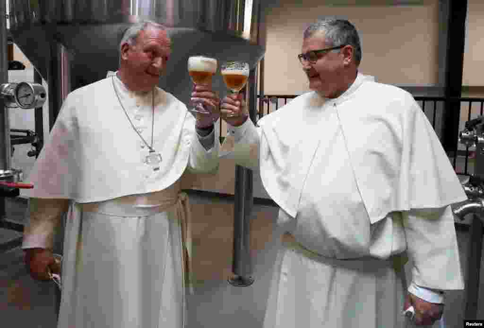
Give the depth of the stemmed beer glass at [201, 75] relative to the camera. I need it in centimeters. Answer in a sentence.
Along the camera's viewing axis, the stemmed beer glass at [201, 75] is 198cm out.
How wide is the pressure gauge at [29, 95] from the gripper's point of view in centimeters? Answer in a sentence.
The span of the pressure gauge at [29, 95] from edge to edge is 9cm.
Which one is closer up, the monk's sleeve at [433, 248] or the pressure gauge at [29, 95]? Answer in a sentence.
From the camera's viewpoint, the closer of the monk's sleeve at [433, 248] and the pressure gauge at [29, 95] is the monk's sleeve.
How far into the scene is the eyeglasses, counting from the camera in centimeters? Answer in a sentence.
The eyeglasses sits 205cm from the camera.
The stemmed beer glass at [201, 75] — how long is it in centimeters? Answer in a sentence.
Based on the photo, the length of the stemmed beer glass at [201, 75] is estimated at 17cm.
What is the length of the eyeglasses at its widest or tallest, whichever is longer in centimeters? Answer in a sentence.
Tip to tip, the eyeglasses measures about 15cm.
